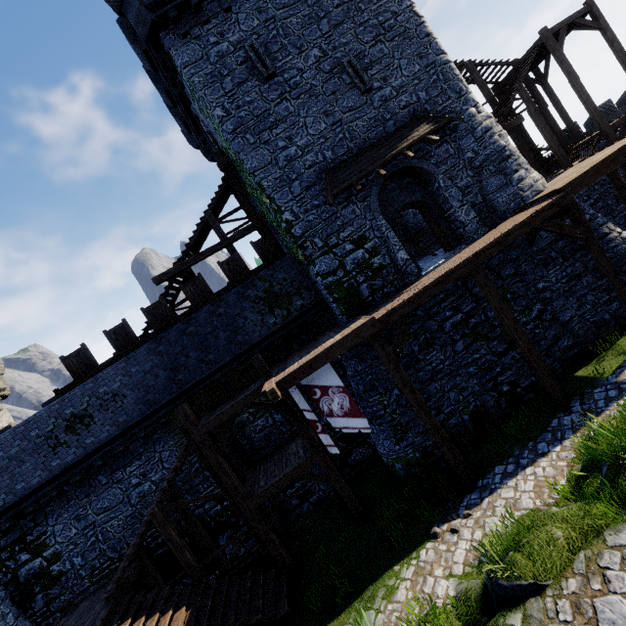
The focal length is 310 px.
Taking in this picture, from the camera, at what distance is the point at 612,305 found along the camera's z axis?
1208 cm

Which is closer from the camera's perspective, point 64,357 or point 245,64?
point 245,64

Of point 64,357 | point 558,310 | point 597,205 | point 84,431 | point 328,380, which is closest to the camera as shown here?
point 328,380

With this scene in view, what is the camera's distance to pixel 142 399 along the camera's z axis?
13.4 meters

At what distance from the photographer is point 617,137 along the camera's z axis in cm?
1602

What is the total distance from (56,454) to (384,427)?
13310 mm

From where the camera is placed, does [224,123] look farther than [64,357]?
No

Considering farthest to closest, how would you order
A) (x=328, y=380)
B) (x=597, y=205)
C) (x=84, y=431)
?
(x=597, y=205) → (x=84, y=431) → (x=328, y=380)

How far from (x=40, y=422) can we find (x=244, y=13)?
60.9ft

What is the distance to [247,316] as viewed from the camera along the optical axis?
1422cm

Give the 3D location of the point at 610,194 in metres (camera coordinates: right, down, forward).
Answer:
(15.14, -6.04, 15.91)

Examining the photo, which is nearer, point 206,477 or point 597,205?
point 206,477

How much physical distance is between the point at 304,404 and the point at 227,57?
13776 millimetres

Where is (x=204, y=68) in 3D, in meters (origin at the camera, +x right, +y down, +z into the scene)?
(-4.31, -9.74, 12.49)

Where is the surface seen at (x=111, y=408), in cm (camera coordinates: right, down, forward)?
(-848, 403, 1321)

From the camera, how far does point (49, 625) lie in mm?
12812

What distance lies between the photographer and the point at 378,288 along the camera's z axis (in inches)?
502

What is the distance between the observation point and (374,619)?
25.1ft

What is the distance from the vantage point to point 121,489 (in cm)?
1351

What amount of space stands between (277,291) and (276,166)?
5.26m

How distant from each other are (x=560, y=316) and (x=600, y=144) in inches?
542

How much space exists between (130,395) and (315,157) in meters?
12.6

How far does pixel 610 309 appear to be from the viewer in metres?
12.1
